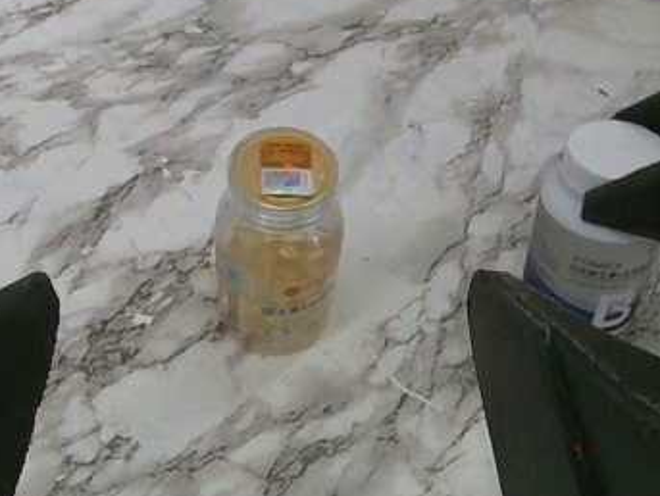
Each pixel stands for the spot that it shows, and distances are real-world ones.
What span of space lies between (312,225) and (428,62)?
22.3cm

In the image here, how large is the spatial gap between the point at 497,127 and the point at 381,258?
117mm

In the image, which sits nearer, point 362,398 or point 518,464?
point 518,464

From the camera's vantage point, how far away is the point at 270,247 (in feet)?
0.887

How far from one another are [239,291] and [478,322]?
0.160 meters

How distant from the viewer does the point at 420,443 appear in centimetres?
31.1

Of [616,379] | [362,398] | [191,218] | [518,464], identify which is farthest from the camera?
[191,218]

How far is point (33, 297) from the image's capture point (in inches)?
5.24

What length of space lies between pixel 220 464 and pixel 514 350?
0.200 metres

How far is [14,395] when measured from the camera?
12.4 cm

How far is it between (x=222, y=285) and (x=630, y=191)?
157 millimetres

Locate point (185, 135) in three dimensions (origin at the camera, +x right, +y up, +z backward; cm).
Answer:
(-7.8, 6.1, -39.9)

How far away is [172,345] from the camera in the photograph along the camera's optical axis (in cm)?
32.6

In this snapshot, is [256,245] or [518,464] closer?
[518,464]

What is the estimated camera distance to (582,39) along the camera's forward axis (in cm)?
48.0

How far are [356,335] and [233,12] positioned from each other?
0.779 feet

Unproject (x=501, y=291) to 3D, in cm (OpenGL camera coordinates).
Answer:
(2.9, -0.7, -13.2)

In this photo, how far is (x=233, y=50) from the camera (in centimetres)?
44.3

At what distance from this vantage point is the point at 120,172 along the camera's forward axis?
379mm

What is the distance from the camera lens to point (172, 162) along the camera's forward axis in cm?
38.7

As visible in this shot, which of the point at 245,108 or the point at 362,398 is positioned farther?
the point at 245,108

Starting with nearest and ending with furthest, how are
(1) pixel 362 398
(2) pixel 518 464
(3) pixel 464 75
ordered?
1. (2) pixel 518 464
2. (1) pixel 362 398
3. (3) pixel 464 75

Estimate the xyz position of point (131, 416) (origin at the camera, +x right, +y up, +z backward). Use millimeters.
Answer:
(-80, -67, -306)
